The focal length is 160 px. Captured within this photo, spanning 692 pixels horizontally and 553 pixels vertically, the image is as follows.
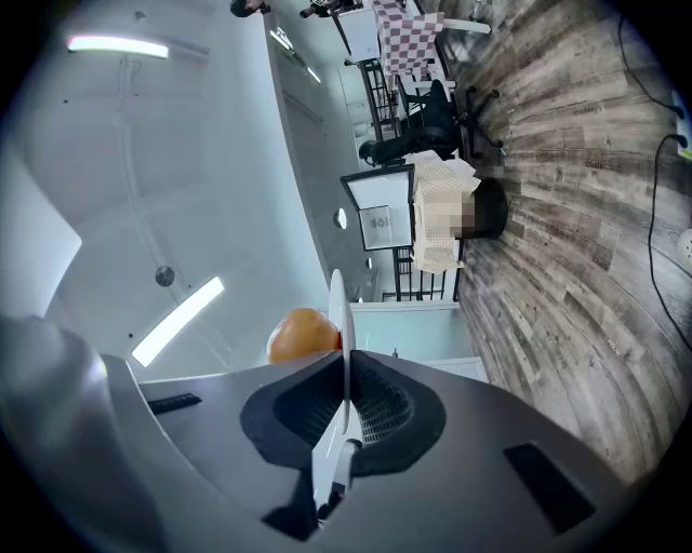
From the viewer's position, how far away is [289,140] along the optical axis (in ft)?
6.112

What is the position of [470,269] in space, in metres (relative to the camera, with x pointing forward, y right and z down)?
(1.819, 1.589, -0.038)

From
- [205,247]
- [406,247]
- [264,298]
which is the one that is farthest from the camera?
[264,298]

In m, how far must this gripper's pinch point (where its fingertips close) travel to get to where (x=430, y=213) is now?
1.070

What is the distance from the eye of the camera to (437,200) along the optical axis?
2.974 feet

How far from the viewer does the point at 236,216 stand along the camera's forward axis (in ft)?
8.498

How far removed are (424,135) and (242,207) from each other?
9.450 ft

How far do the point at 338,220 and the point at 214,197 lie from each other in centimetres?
270.4

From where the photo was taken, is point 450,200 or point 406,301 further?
point 406,301

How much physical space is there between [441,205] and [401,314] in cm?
197.5

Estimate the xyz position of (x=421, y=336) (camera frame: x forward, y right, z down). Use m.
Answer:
(2.107, 1.037, 0.904)

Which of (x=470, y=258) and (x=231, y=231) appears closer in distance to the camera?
(x=470, y=258)

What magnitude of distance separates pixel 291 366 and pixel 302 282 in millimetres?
3067

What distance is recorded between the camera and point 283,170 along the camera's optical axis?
2.037 metres

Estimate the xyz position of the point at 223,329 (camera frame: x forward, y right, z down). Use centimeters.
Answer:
(233.9, -213.9, 99.4)

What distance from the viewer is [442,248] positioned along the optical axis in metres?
1.039

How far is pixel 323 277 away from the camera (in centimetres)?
281.4

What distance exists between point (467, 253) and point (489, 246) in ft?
1.794

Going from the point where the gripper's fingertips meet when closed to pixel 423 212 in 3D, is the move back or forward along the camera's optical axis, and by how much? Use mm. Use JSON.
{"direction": "forward", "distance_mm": 866}

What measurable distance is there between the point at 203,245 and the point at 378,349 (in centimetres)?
314.5

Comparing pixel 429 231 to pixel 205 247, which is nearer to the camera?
pixel 429 231

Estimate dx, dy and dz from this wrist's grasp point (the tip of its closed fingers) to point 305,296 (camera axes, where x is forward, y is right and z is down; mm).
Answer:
(3111, -841, 432)

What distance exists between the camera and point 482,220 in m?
1.199

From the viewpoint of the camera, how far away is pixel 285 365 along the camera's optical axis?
0.079 meters

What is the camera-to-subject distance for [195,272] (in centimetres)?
201.0

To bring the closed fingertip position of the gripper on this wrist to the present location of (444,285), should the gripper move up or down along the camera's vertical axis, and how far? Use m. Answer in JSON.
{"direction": "down", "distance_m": 0.169}

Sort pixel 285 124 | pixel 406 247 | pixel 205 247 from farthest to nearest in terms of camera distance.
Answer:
pixel 205 247
pixel 285 124
pixel 406 247
